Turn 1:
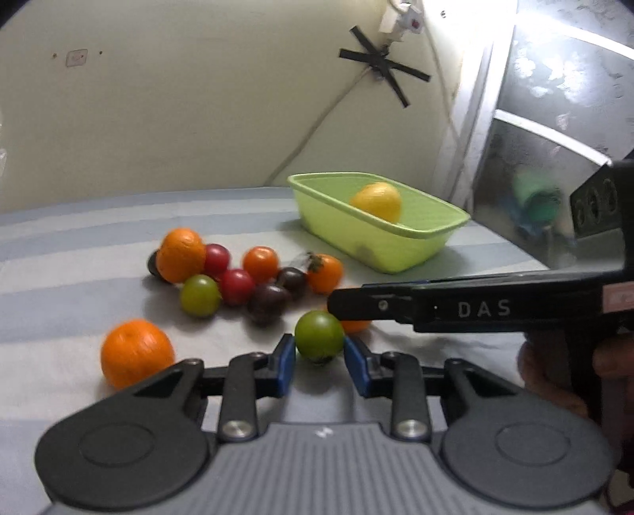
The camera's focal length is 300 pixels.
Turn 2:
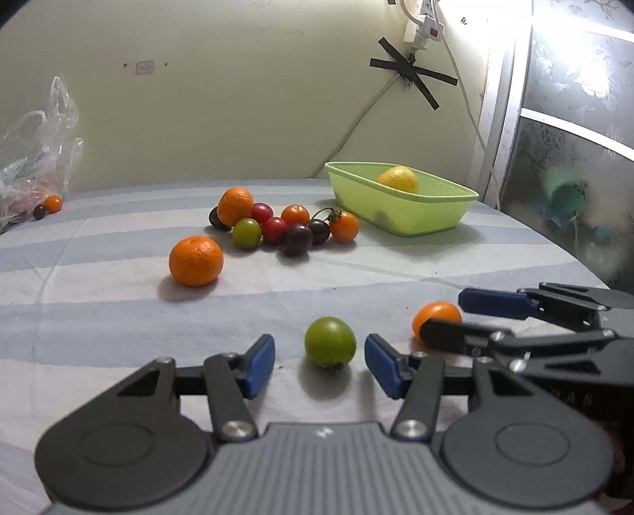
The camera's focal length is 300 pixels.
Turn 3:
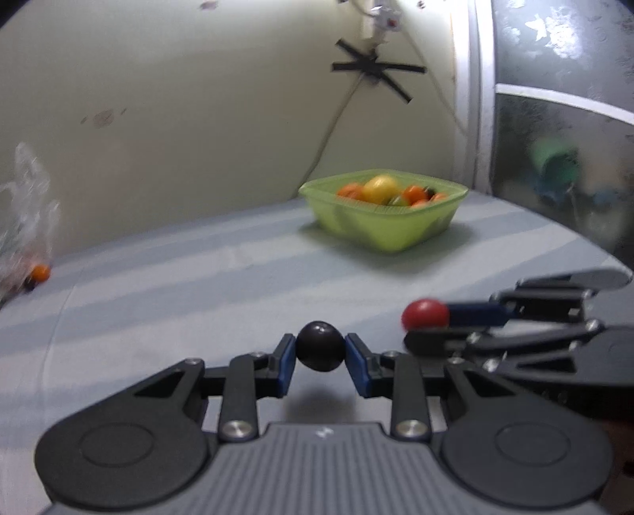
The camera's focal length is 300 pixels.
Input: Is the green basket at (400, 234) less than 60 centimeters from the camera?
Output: yes
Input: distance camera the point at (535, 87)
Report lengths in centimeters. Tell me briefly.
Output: Close to 41.0 centimeters.
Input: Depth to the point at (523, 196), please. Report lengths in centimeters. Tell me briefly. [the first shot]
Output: Roughly 53.0 centimeters.
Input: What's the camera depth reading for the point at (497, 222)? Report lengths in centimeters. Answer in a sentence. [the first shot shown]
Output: I'd say 60.2 centimeters.
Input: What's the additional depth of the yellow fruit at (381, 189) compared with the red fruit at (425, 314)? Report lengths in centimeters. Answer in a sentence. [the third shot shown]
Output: The yellow fruit at (381, 189) sits 15.5 centimeters further back.
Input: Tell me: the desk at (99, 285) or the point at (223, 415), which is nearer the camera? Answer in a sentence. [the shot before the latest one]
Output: It looks like the point at (223, 415) is nearer.
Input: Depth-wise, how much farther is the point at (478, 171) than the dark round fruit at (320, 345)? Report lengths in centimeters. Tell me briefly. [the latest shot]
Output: 50.0 centimeters farther.
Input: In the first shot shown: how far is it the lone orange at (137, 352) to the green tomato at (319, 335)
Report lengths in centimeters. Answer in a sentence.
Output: I'd say 9.0 centimeters.
